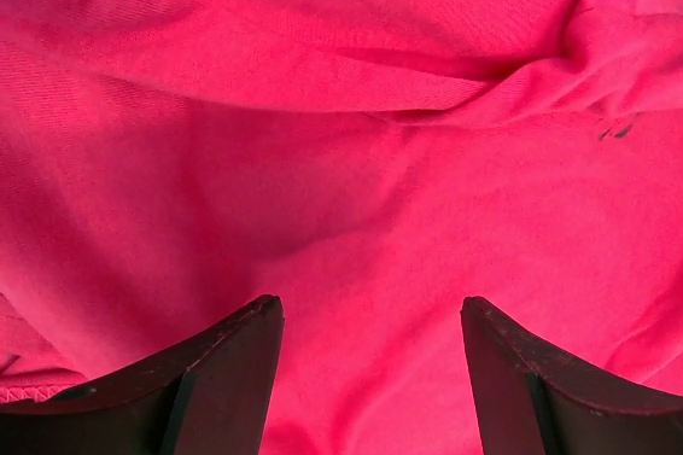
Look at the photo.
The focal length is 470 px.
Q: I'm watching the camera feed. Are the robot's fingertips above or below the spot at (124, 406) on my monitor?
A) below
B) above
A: B
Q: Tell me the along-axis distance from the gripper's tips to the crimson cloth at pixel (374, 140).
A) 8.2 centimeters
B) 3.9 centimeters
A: B
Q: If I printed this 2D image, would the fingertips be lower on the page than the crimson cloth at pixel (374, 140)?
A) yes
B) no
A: A
